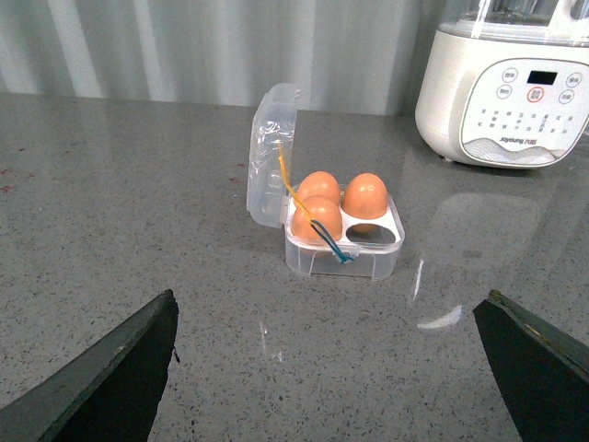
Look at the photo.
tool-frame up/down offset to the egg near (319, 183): Down: 63 millimeters
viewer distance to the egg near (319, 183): 332 millimeters
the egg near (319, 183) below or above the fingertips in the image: Above
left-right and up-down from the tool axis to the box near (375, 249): Right: 56 millimeters and down: 93 millimeters
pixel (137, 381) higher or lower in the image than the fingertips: Lower
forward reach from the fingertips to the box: 168 millimeters
